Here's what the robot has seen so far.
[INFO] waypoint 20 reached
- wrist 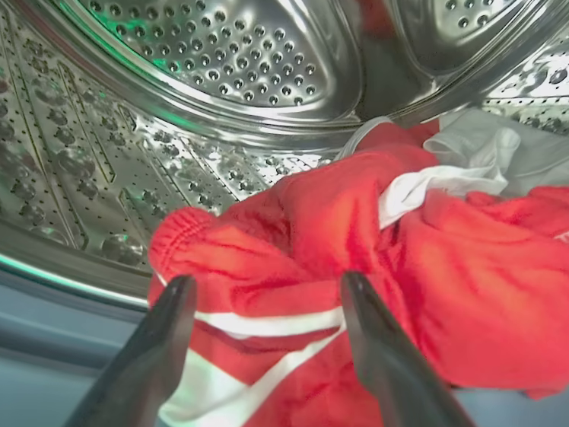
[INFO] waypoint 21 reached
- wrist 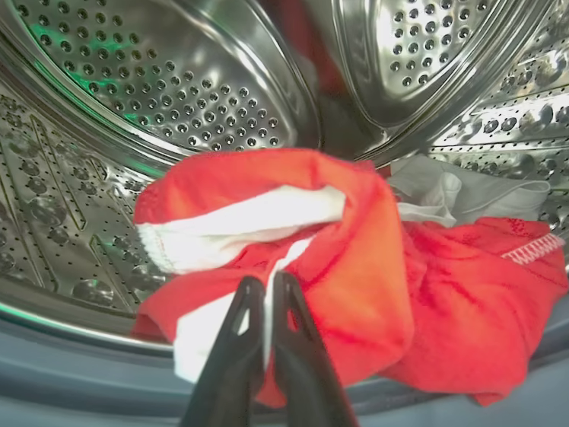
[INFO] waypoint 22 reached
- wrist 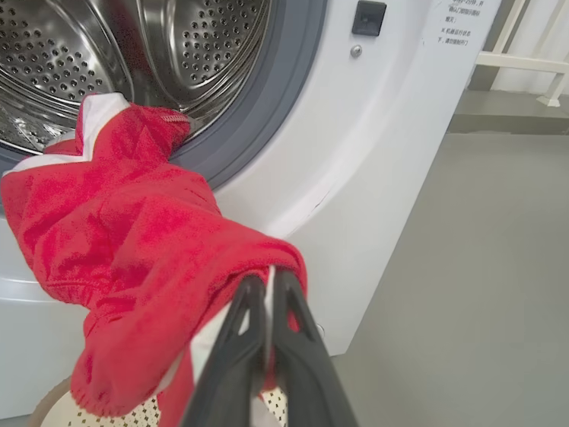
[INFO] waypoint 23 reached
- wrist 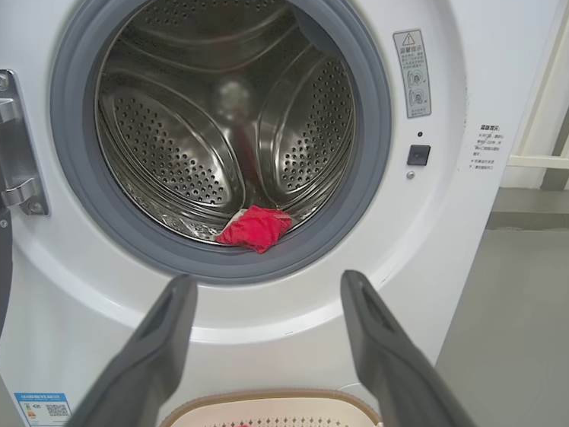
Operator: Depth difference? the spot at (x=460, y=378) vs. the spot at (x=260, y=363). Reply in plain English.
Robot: The depth of the spot at (x=460, y=378) exceeds that of the spot at (x=260, y=363) by 22.2cm.
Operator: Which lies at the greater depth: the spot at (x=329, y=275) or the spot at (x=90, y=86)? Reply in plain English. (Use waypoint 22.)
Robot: Depth comparison of the spot at (x=329, y=275) and the spot at (x=90, y=86): the farther is the spot at (x=90, y=86).
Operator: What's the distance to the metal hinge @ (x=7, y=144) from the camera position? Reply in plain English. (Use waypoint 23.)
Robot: In camera coordinates, the metal hinge @ (x=7, y=144) has a depth of 33.5cm.
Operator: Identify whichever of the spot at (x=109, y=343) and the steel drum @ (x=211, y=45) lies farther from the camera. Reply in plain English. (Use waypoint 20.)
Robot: Of the two, the spot at (x=109, y=343) and the steel drum @ (x=211, y=45), the farther is the steel drum @ (x=211, y=45).
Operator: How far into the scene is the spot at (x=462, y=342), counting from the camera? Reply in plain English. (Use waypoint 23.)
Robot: The camera's distance to the spot at (x=462, y=342) comes out to 79.1cm.
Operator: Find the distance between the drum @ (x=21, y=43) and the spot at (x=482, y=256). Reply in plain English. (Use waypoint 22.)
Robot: Going straight from the drum @ (x=21, y=43) to the spot at (x=482, y=256) covers 91.3cm.
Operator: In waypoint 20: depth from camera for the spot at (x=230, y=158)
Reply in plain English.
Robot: Relative to the camera, the spot at (x=230, y=158) sits at a depth of 37.3cm.
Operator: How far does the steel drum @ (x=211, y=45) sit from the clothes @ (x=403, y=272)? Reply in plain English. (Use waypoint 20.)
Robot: As the crow flies, the clothes @ (x=403, y=272) to the steel drum @ (x=211, y=45) is 30.7cm.
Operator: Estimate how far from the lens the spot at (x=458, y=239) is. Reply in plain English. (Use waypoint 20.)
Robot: As far as I can tell, the spot at (x=458, y=239) is 12.2cm from the camera.
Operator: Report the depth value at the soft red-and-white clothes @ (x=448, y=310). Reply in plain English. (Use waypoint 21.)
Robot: From where the picture was taken, the soft red-and-white clothes @ (x=448, y=310) are about 12.2cm away.
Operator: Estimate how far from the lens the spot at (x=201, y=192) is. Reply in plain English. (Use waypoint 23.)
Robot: The camera's distance to the spot at (x=201, y=192) comes out to 76.0cm.
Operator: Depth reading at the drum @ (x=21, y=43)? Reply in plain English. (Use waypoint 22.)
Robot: Measured from the camera, the drum @ (x=21, y=43) is 51.2cm away.
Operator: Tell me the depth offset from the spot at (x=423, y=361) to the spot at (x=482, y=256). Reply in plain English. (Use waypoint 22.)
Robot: Relative to the camera, the spot at (x=482, y=256) is deeper than the spot at (x=423, y=361) by 23.3cm.
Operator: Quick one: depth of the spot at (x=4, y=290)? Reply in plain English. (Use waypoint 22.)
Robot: In camera coordinates, the spot at (x=4, y=290) has a depth of 30.2cm.
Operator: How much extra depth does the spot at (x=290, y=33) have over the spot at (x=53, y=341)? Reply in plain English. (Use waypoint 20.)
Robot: The depth of the spot at (x=290, y=33) minus the depth of the spot at (x=53, y=341) comes out to 22.5cm.
